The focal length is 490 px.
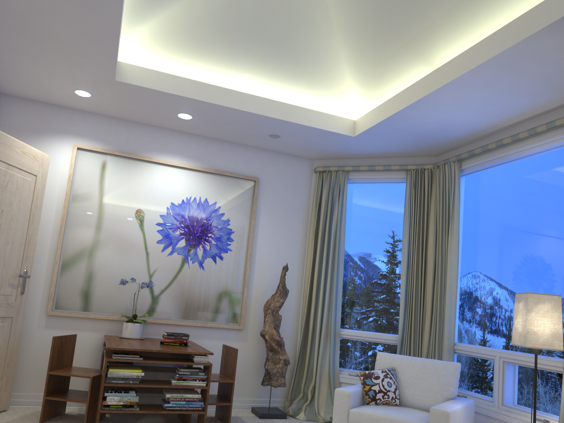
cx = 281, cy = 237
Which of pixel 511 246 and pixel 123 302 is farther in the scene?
pixel 123 302

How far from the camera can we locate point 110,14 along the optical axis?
2.72 metres

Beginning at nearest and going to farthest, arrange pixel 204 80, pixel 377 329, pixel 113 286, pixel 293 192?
1. pixel 204 80
2. pixel 113 286
3. pixel 377 329
4. pixel 293 192

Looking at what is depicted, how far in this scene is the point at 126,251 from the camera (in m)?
4.27

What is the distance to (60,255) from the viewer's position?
4.08m

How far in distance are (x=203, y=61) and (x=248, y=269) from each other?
1.90 m

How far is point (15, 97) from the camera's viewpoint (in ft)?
13.4

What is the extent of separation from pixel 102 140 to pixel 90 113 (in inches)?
10.2

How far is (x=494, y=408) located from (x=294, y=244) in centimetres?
227

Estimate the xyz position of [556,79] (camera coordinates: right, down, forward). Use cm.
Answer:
(166, -96, 295)

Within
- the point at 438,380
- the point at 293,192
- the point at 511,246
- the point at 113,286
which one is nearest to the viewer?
the point at 438,380

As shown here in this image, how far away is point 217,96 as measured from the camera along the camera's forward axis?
384 cm

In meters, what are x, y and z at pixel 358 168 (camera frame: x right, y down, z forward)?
(0.75, -0.67, 4.74)

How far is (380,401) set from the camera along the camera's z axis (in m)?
3.46

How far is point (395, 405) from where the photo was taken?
3.49 m

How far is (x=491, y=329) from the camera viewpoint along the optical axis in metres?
3.76

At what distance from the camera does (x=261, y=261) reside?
186 inches

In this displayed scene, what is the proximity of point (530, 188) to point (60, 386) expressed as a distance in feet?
12.5

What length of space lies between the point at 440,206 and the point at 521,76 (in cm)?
151

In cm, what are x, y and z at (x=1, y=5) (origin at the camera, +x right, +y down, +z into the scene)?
(-157, -130, 273)

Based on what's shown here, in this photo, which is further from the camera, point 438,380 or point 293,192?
point 293,192

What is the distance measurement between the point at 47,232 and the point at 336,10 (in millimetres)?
2898

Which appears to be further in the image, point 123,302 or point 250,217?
point 250,217
